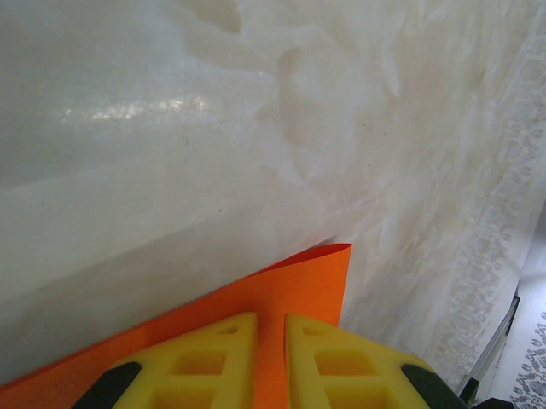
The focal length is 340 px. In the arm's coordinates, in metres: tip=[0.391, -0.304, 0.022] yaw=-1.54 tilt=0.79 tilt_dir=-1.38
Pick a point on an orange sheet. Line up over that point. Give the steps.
Orange sheet: at (305, 283)
Where the gripper would land: (264, 325)
Offset right in the picture ≈ 0.017 m
Offset up in the picture ≈ 0.007 m
Picture right, in the arm's axes = (cos(yaw), sin(yaw)) = (cos(-1.54), sin(-1.54)) = (0.031, -1.000)
Picture up, in the arm's axes = (-sin(yaw), cos(yaw)) = (1.000, 0.031)
Move = offset right * picture right + offset up * picture up = 0.017 * (0.031, -1.000) + 0.007 * (1.000, 0.031) = (0.008, -0.017) m
New position = tip + move = (0.391, -0.304) + (0.008, -0.017) = (0.399, -0.321) m
Distance to move = sqrt(0.008^2 + (-0.017)^2) = 0.019 m
Lined up to begin with (within 0.02 m)? 0.019 < 0.02, so yes
